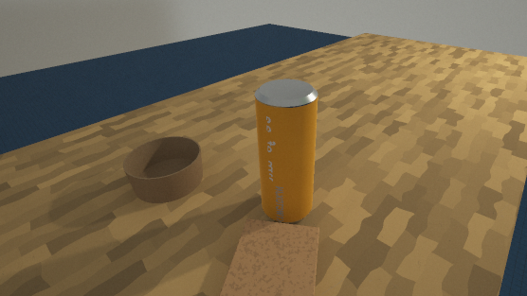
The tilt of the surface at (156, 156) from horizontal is 85 degrees.
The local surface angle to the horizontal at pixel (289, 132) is 90 degrees.
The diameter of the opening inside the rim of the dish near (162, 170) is 3 inches.
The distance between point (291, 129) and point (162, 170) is 8 inches.
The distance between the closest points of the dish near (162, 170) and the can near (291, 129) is 3 inches.
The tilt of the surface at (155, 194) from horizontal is 85 degrees.
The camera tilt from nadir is 56 degrees.
